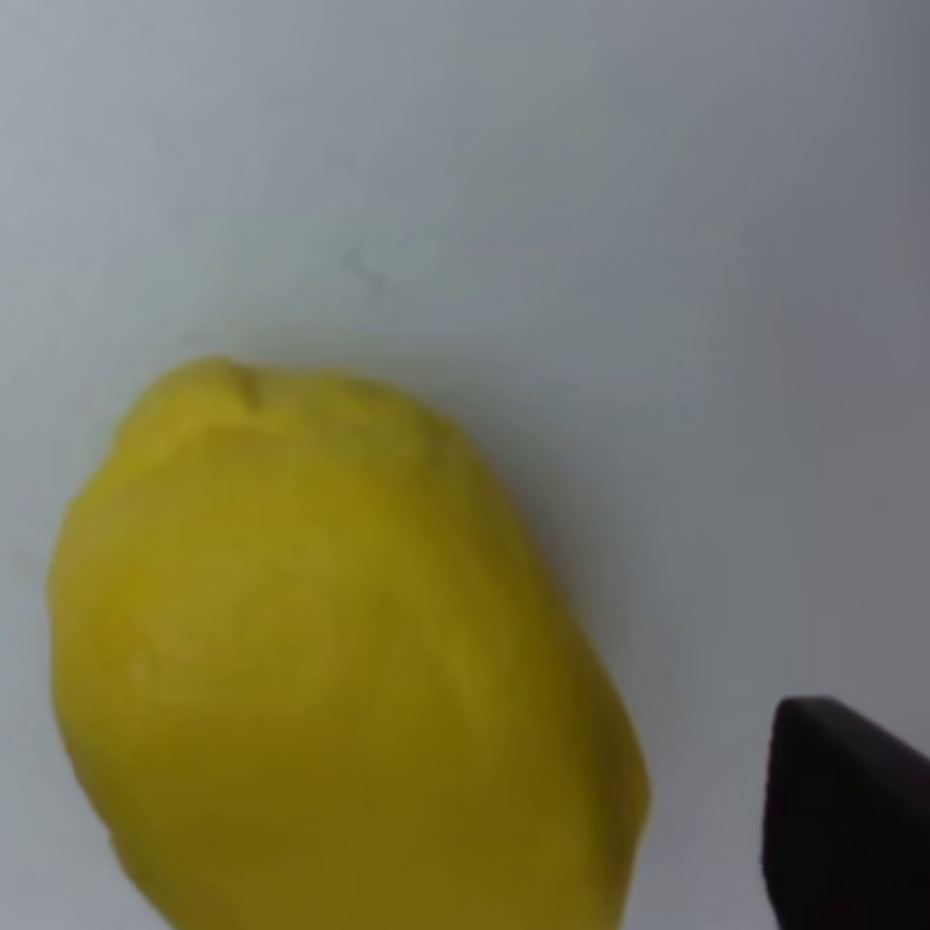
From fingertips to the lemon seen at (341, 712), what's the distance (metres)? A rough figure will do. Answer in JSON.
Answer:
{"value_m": 0.01}
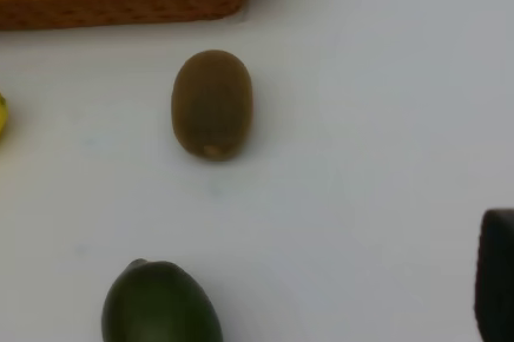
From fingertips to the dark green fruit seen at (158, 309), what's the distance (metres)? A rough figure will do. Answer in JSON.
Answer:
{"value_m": 0.24}
